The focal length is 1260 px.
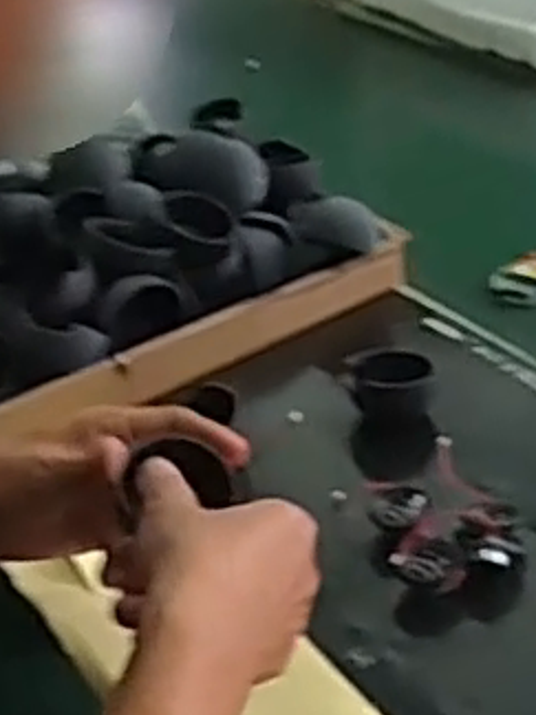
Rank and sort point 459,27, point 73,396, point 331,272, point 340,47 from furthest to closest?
point 340,47 → point 459,27 → point 331,272 → point 73,396

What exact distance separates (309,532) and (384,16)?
118.3cm

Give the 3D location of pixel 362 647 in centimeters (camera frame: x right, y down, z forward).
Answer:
(5.0, 15.3, 65.6)

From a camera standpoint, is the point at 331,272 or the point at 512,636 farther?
the point at 331,272

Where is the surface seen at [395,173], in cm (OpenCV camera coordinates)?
(15.3, -21.8, 150.5)

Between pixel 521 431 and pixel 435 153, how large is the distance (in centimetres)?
71.3

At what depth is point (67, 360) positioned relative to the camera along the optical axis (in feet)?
2.811

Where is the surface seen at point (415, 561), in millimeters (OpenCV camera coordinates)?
(79, 109, 668)

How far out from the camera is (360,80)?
163.9 centimetres

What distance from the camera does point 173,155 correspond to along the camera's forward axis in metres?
0.998

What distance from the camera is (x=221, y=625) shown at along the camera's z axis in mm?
500

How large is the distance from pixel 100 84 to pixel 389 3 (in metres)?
1.179

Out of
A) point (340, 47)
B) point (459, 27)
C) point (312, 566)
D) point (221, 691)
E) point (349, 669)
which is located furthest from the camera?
point (340, 47)

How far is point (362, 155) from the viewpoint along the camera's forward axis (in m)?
1.567

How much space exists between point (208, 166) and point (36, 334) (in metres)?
0.216

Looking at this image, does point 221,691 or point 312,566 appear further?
point 312,566

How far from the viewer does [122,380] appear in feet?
2.817

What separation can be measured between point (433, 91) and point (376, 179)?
0.128 m

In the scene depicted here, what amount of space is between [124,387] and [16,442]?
18.2 centimetres

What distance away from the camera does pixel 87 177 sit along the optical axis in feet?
3.283

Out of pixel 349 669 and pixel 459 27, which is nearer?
pixel 349 669

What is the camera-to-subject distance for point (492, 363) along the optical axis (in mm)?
885

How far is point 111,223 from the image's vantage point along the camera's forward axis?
912mm
